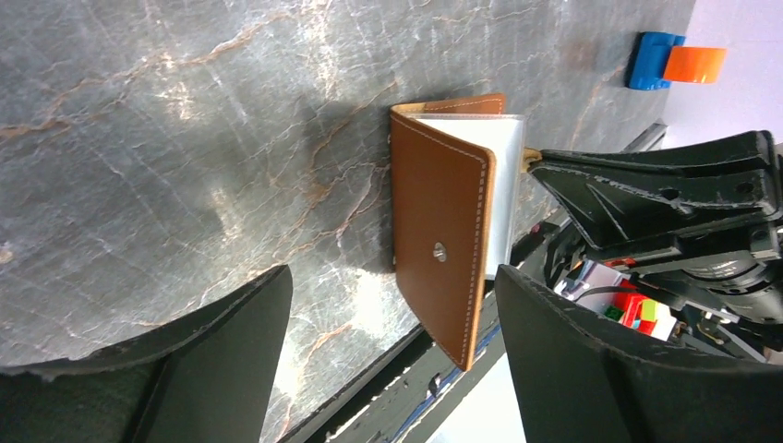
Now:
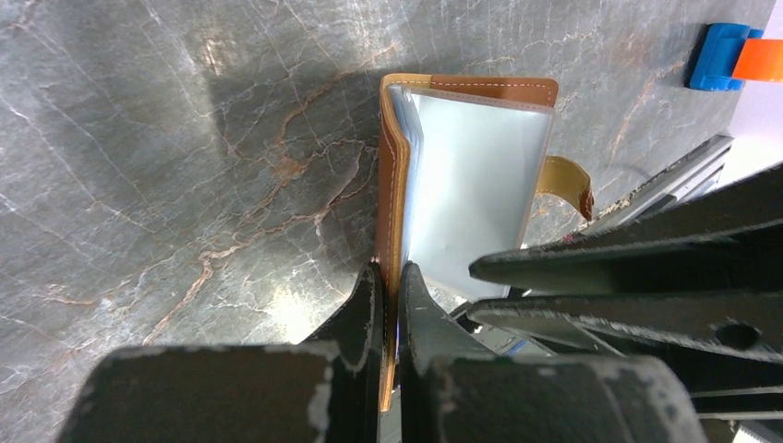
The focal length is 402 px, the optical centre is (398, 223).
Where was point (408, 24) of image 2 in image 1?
[407, 62]
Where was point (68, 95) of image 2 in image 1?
[152, 151]
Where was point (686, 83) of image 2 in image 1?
[626, 84]
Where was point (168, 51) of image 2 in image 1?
[226, 106]
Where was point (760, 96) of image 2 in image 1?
[685, 90]
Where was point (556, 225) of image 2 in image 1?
[526, 217]
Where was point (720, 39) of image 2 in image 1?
[652, 46]
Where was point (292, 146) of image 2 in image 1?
[319, 173]
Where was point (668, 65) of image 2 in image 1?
[612, 70]
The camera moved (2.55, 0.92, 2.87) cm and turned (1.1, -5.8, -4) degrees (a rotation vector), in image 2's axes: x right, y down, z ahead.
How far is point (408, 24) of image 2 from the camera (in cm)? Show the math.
In image 1: (407, 62)
Lens distortion: small
With the camera's turn undone = (407, 62) rotated by (-1.1, 5.8, 4) degrees = (459, 72)
Disparity in x = 459 − 408 = 51 px
Pixels from centre = 459 − 398 = 61 px
Depth = (focal length × move right − pixels from centre × move ahead) / disparity = (402 × 2.55 − 61 × 2.87) / 51 = (1025.1 − 175.07) / 51 = 850.03 / 51 = 16.7 cm
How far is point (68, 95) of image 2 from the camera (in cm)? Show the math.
In image 1: (152, 151)
Lens distortion: small
With the camera's turn undone = (152, 151) rotated by (-1.1, 5.8, 4) degrees = (210, 148)
Disparity in x = 210 − 68 = 142 px
Pixels from centre = 210 − 398 = -188 px
Depth = (focal length × move right − pixels from centre × move ahead) / disparity = (402 × 2.55 − (-188) × 2.87) / 142 = (1025.1 − (-539.56)) / 142 = 1564.66 / 142 = 11.0 cm
